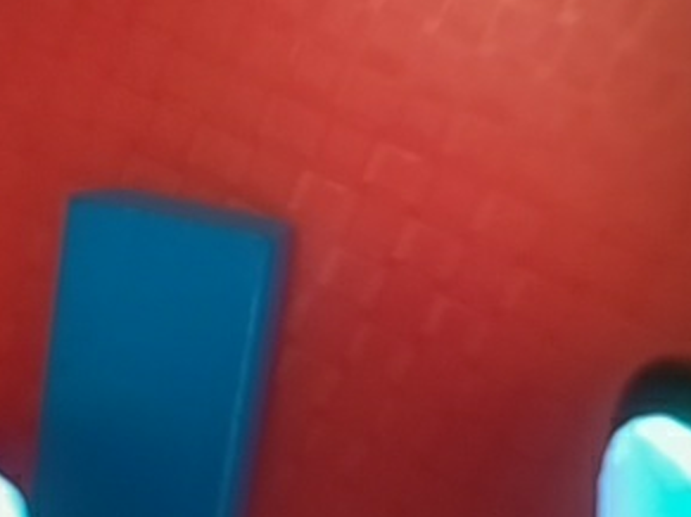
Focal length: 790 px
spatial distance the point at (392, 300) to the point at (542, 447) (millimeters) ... 30
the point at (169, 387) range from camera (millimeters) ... 107
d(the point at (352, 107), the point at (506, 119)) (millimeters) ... 21
